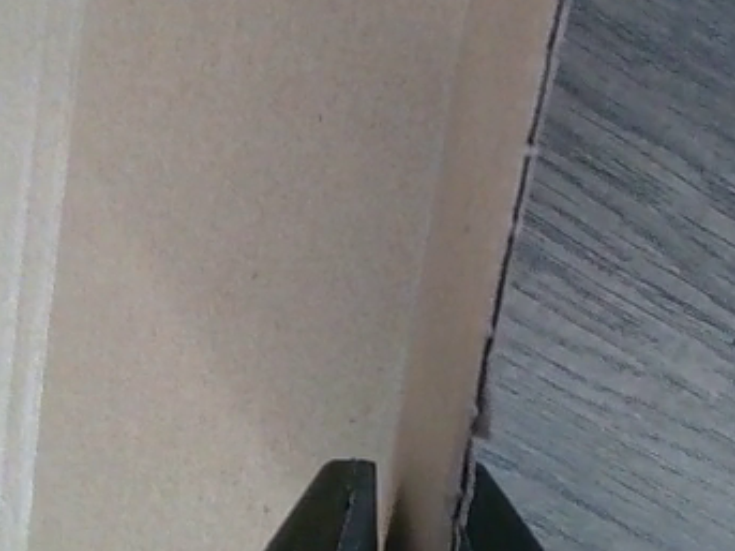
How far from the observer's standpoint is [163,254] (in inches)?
7.39

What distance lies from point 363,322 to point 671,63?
0.319 ft

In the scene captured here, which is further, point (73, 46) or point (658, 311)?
point (658, 311)

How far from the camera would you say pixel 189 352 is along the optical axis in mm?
189

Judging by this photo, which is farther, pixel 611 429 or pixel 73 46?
pixel 611 429

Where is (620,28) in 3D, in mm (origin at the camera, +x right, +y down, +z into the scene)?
(61, -59, 195)

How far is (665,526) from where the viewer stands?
8.27 inches

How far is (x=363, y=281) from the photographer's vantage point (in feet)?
0.602

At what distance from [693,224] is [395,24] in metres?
0.087

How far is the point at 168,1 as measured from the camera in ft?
0.597

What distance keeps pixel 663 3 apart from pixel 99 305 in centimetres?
14.9

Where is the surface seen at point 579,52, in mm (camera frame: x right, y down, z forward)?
(51, -53, 196)

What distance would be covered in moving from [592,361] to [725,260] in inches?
1.62

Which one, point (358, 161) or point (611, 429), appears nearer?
point (358, 161)

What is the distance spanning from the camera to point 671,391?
0.206 m

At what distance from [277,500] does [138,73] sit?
9.9cm

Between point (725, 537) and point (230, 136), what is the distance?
0.156m

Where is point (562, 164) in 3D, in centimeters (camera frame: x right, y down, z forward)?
(4.7, -2.7, 19.9)

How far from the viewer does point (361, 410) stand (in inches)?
7.24

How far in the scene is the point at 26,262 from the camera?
0.186m

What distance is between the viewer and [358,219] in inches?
7.23
